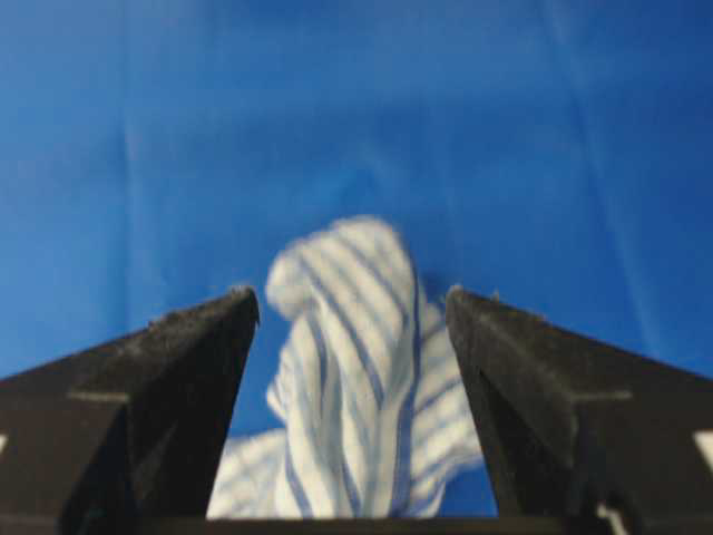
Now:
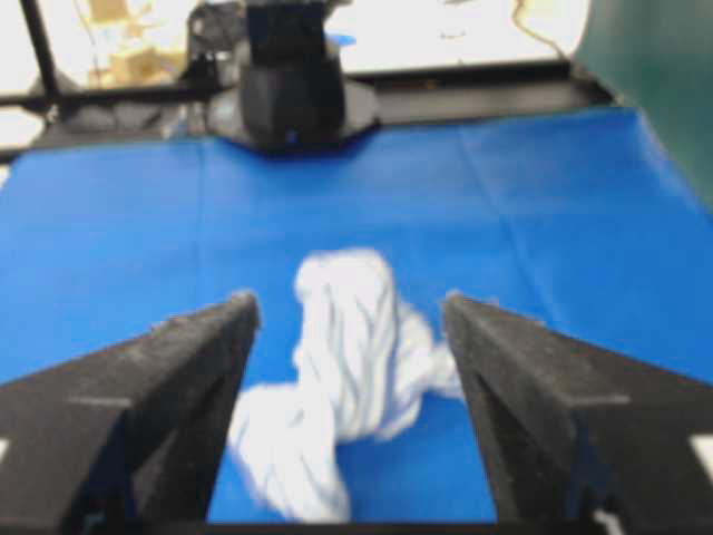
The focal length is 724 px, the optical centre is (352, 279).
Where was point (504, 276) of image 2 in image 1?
[568, 213]
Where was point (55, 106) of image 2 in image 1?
out of view
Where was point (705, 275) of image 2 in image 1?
out of view
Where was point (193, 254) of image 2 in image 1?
[124, 153]
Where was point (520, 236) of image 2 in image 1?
[595, 137]
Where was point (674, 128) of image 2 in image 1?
out of view
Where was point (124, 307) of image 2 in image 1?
[27, 252]
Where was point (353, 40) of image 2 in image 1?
out of view
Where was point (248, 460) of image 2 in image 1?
out of view
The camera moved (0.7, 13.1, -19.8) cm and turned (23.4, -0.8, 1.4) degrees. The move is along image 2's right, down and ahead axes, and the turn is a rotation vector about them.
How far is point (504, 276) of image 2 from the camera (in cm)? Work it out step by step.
Same point in image 1: (568, 213)
Lens distortion: small
Corrected for the turn = (568, 213) rotated by (-23.4, 0.8, -1.4) degrees = (592, 511)
Parallax in y = 511 − 276 = 235 px
Pixels from centre = 511 − 279 = 232 px
Depth = (focal length × move down − pixels from centre × move ahead) / parallax = (724 × 13.1 − 232 × (-19.8)) / 235 = (9484.4 − (-4593.6)) / 235 = 14078 / 235 = 59.9 cm
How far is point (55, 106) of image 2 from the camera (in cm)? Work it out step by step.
Same point in image 1: out of view, so can't triangulate
Estimated depth ≈ 92.8 cm
